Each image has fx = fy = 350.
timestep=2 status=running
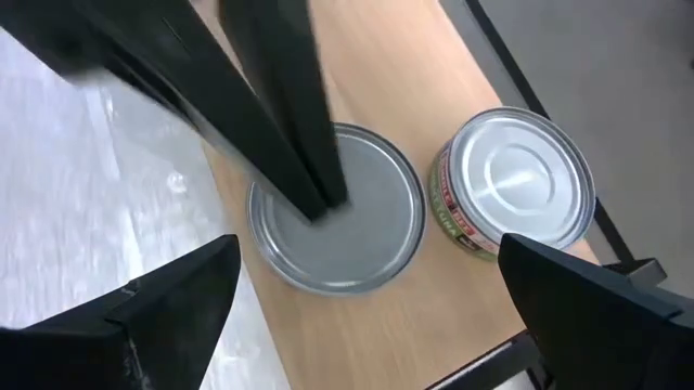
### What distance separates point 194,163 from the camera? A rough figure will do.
About 35 centimetres.

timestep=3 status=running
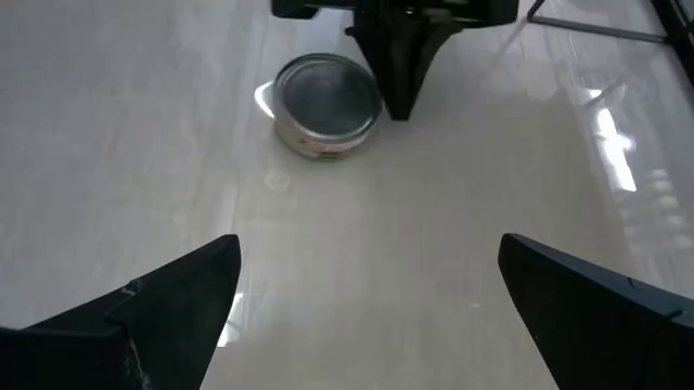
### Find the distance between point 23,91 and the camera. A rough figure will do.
About 26 centimetres.

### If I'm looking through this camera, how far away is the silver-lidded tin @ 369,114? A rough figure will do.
About 27 centimetres.

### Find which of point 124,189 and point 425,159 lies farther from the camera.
Point 425,159.

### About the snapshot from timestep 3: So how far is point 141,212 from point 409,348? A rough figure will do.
About 21 centimetres.

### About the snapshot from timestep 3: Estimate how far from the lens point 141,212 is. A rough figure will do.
About 25 centimetres.

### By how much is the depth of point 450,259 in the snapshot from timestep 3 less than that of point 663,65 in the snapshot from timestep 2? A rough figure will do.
149 centimetres.

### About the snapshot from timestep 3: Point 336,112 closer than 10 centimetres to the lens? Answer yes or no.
No.

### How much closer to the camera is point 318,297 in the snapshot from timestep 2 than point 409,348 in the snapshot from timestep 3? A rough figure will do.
6 centimetres.

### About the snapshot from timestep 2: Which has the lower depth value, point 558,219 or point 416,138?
Point 558,219.

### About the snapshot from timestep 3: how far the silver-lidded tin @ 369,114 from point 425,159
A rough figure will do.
About 7 centimetres.

